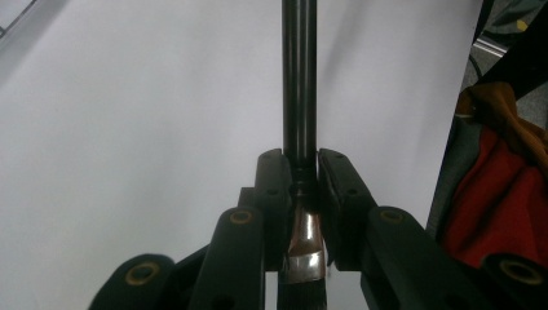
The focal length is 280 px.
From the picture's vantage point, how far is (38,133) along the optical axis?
18.2 centimetres

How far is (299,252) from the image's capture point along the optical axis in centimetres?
8.7

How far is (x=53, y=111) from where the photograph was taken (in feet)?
0.614

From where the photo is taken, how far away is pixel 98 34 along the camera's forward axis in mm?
206

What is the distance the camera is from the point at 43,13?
0.669 ft

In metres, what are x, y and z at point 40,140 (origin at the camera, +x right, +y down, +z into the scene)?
(-0.152, -0.010, 0.181)

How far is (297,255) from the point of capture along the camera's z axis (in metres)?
0.087

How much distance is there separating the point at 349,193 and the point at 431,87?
0.206 meters

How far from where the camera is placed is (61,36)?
0.661 ft

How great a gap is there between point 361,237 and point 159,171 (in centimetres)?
15.1

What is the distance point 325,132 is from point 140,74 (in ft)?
0.466

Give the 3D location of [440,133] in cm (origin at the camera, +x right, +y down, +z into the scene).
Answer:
(13.5, -1.7, 22.4)

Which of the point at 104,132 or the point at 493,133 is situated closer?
the point at 104,132

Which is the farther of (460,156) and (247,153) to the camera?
(460,156)

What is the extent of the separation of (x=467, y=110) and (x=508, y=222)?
20.5 cm

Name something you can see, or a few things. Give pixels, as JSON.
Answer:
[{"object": "black brush", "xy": [300, 97]}]

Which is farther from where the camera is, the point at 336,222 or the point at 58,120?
the point at 58,120

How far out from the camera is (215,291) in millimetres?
49
